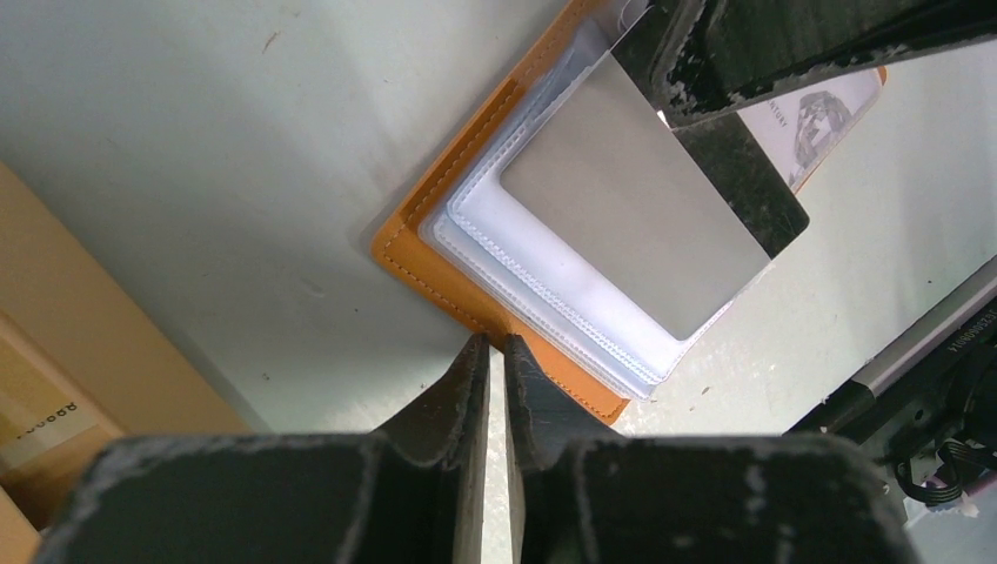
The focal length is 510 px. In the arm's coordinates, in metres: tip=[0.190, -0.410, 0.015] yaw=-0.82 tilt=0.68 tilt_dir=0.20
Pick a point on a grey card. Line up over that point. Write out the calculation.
Grey card: pixel (607, 179)
Where the gripper would land: (490, 338)
Gap right in the picture ≈ 0.026 m
Gap up in the picture ≈ 0.048 m
Picture right, in the arm's axes = (cos(yaw), sin(yaw)) = (cos(-0.82), sin(-0.82)) = (0.682, -0.731)
Picture up, in the arm's axes = (-sin(yaw), cos(yaw)) = (0.731, 0.682)
Move = gap right · picture right + gap up · picture up = 0.026 · (0.682, -0.731) + 0.048 · (0.731, 0.682) = (0.053, 0.014) m
New position = tip + move = (0.190, -0.410) + (0.053, 0.014) = (0.243, -0.396) m
Distance to move = √(0.053² + 0.014²) = 0.055 m
Lined up to begin with (within 0.02 m)? 0.055 ≥ 0.02, so no
